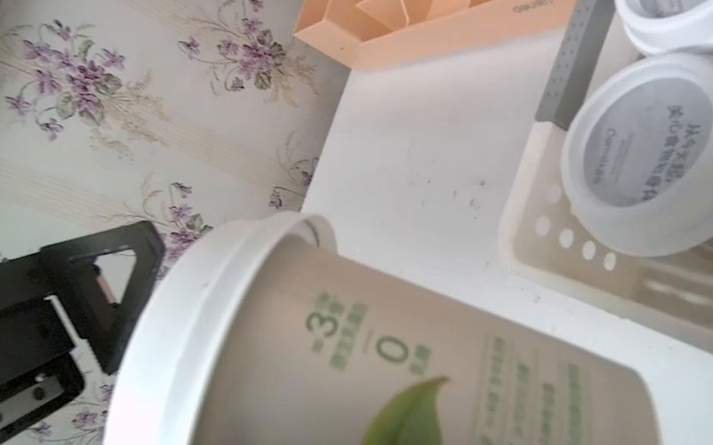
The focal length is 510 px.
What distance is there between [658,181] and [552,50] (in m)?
0.196

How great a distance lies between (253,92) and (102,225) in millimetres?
232

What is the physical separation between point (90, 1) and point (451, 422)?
60.7 cm

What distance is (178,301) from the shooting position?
0.078m

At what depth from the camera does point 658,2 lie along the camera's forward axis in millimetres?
214

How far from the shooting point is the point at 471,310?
86mm

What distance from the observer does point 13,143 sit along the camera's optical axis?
0.519 meters

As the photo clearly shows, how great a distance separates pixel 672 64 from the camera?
18.8cm

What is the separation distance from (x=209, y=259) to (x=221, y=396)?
2.2 cm

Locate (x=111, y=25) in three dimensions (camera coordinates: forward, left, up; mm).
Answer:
(545, 274, 206)

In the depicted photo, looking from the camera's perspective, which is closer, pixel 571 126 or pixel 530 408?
pixel 530 408

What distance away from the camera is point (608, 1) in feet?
0.748

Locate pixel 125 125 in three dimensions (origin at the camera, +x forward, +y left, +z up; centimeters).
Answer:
(56.6, 26.6, 10.5)

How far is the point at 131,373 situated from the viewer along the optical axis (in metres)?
0.075

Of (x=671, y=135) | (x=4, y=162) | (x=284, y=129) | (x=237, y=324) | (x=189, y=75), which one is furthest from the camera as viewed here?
(x=284, y=129)

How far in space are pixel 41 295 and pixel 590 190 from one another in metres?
0.236

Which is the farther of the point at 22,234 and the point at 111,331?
the point at 22,234

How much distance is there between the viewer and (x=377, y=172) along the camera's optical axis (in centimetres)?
49.7

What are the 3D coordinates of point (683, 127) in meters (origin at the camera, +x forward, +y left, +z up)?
(0.185, -0.116, 0.032)

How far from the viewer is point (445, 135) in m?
0.428

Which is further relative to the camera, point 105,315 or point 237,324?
point 105,315

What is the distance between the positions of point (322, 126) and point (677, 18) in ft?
1.671

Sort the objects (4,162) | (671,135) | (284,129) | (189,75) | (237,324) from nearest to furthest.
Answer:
1. (237,324)
2. (671,135)
3. (4,162)
4. (189,75)
5. (284,129)
